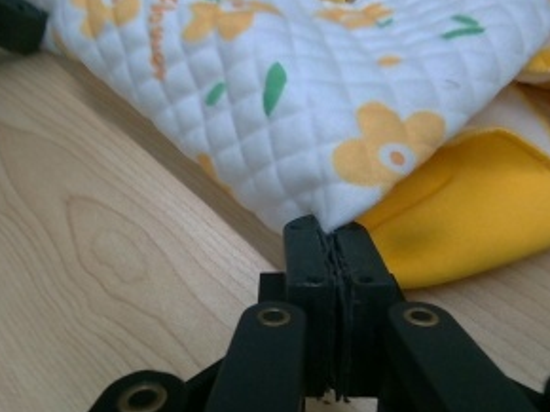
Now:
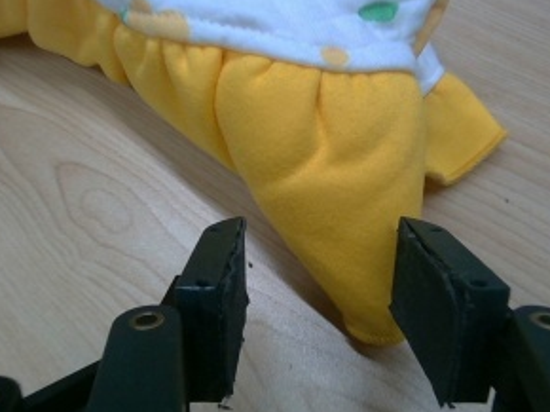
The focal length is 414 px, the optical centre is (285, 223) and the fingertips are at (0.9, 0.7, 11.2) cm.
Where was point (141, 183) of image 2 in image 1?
[158, 225]
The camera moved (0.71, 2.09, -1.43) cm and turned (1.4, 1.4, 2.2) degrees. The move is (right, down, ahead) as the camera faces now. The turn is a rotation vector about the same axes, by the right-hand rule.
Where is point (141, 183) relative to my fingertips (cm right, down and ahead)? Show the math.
Match in image 1: (158, 225)
Lens distortion: small
Without the rotation = (158, 225) rotated by (-1.4, -1.4, -2.2) degrees = (147, 240)
Disparity in y = 240 − 183 = 57 px
Pixels from centre = 240 − 223 = 17 px
Depth = (focal length × move down − pixels from centre × move ahead) / disparity = (414 × 2.09 − 17 × (-1.43)) / 57 = (865.26 − (-24.31)) / 57 = 889.57 / 57 = 15.6 cm
Right of the camera = (x − centre x) × depth / focal length = (141 − 285) × 15.6 / 414 = -5.4 cm
Down from the camera = (y − centre y) × depth / focal length = (183 − 223) × 15.6 / 414 = -1.5 cm
From the fingertips = (right, down, depth) − fingertips = (-5.4, -1.5, 15.6) − (0.9, 0.7, 11.2) = (-6.3, -2.2, 4.4) cm
Would the fingertips close on that exact spot? no
